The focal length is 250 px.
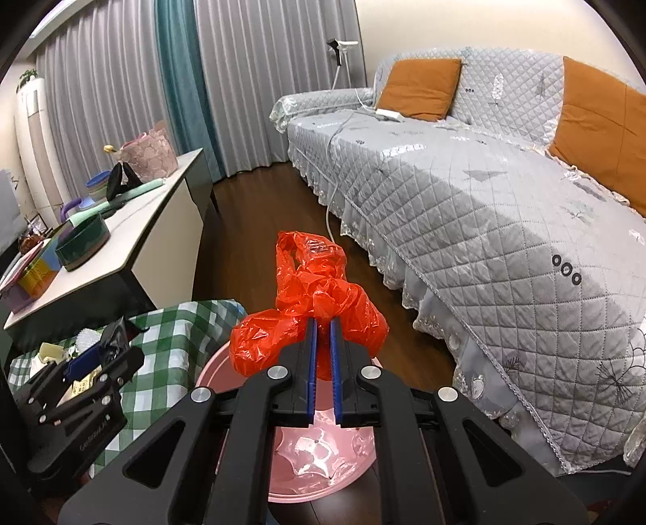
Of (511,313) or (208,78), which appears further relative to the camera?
(208,78)

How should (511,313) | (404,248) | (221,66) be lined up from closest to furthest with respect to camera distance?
1. (511,313)
2. (404,248)
3. (221,66)

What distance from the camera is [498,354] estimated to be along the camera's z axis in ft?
1.010

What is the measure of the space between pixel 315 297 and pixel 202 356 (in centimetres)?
28.7

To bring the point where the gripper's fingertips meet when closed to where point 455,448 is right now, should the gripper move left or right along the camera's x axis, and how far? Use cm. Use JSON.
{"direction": "right", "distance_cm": 3.2}

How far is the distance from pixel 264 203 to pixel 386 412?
1.457 m

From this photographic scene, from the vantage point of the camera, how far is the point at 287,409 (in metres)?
0.064

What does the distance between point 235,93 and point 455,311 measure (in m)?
2.108

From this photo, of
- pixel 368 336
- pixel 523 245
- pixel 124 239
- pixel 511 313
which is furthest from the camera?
pixel 124 239

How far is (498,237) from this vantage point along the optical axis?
27.5cm

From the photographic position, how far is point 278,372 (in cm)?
7.6

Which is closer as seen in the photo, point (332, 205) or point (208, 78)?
point (332, 205)

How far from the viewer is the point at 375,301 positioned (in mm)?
725

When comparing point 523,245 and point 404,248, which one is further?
point 404,248

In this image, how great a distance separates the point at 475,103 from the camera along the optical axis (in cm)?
75.9

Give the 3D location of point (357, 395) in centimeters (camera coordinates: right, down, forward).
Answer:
(1.1, 4.1, 7.0)

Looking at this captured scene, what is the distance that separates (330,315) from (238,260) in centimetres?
93.8

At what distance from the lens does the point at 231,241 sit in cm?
112.4

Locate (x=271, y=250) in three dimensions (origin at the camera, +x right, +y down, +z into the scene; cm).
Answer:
(-21.2, -6.0, 101.5)

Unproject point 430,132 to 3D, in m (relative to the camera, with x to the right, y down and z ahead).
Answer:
(0.352, -0.432, 0.672)

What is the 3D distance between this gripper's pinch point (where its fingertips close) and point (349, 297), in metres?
0.024

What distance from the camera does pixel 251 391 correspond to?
0.220 ft

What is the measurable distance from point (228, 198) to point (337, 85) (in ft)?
4.256

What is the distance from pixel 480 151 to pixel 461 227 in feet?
1.021

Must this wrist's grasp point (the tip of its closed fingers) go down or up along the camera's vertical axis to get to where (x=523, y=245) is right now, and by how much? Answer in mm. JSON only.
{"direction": "up", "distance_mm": 61}

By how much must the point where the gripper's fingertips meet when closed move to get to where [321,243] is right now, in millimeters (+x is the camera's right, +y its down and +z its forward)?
(-2, -54, 76)

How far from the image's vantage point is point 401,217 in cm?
50.8
